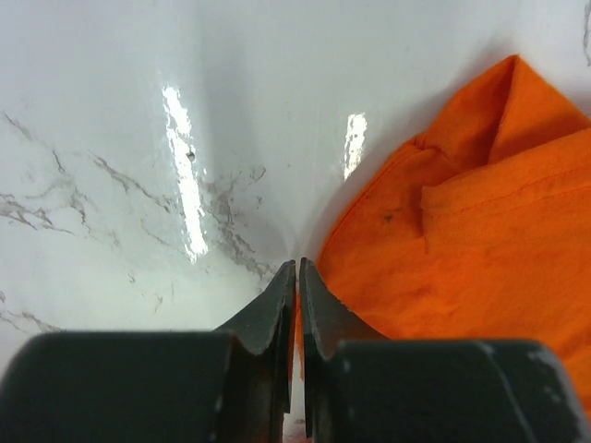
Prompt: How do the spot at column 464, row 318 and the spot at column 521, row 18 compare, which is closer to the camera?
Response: The spot at column 521, row 18 is the nearer one.

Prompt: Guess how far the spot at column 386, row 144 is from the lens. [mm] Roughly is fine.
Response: About 141 millimetres from the camera.

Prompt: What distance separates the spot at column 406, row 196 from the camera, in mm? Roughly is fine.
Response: It's about 147 millimetres away.

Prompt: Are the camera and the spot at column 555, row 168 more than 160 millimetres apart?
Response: No.

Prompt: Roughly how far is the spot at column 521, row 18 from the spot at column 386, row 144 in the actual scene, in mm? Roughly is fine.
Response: Best guess: 62 millimetres.

